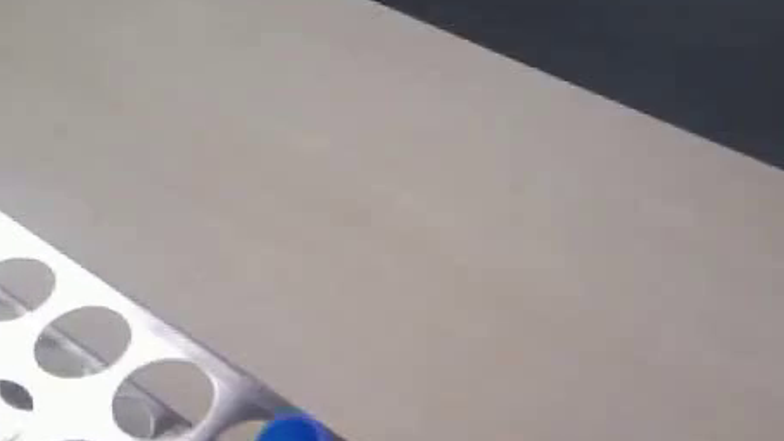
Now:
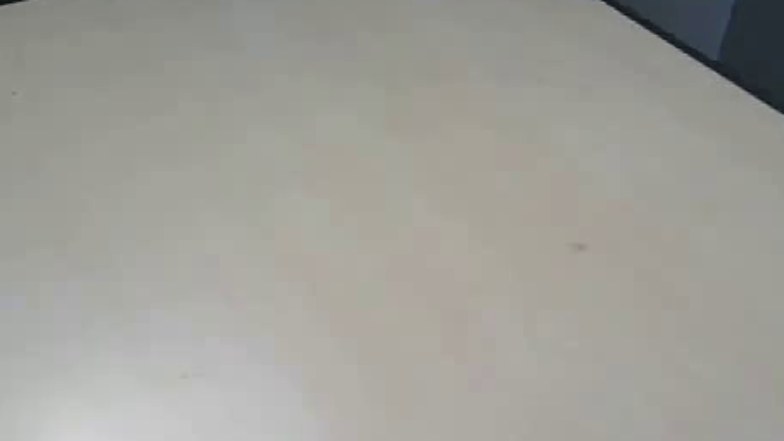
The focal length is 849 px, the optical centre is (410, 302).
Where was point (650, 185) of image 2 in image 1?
out of view
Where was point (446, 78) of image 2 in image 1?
out of view
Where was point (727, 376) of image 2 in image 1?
[35, 85]
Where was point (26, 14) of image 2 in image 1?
out of view
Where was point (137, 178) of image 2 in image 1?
out of view
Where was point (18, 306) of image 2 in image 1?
out of view
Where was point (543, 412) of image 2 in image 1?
out of view
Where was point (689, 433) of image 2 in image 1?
out of view
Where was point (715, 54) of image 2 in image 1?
out of view
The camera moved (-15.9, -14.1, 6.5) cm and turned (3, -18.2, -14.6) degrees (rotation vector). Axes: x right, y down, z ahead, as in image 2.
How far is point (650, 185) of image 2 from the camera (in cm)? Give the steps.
Match in image 1: out of view, so can't triangulate
Estimated depth ≈ 49.5 cm
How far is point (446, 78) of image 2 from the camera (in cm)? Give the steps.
Match in image 1: out of view, so can't triangulate
Estimated depth ≈ 57.8 cm
